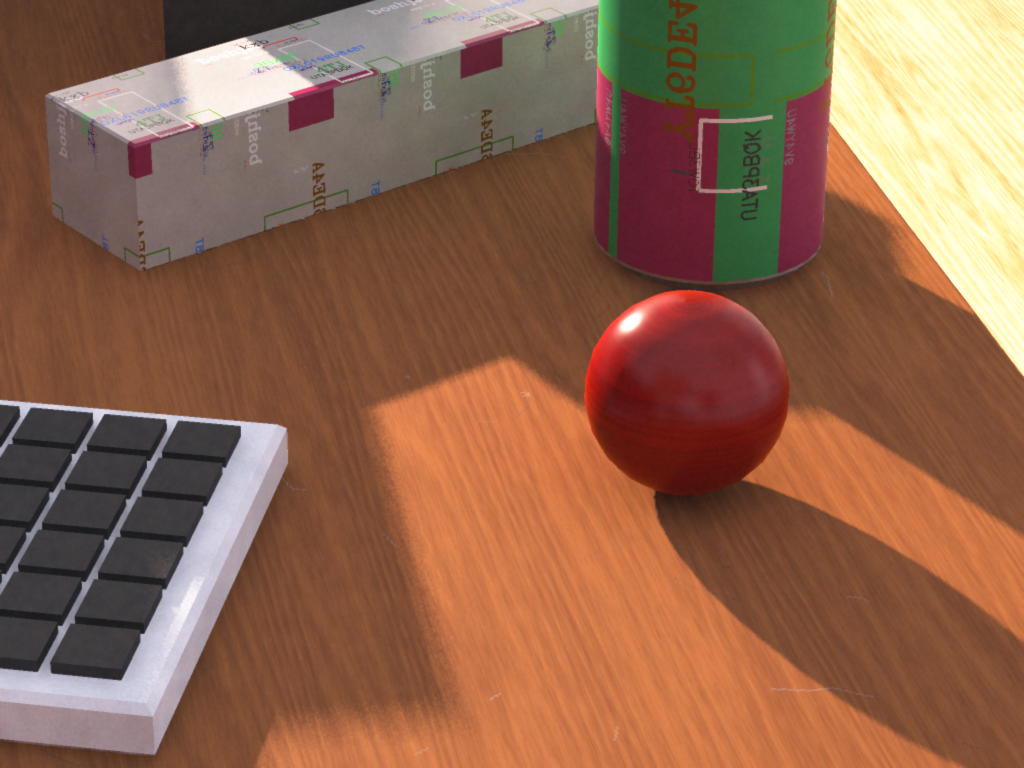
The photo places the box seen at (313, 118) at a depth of 927 millimeters.
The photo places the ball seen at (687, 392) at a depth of 770 millimeters.
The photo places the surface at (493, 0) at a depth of 987 millimeters.
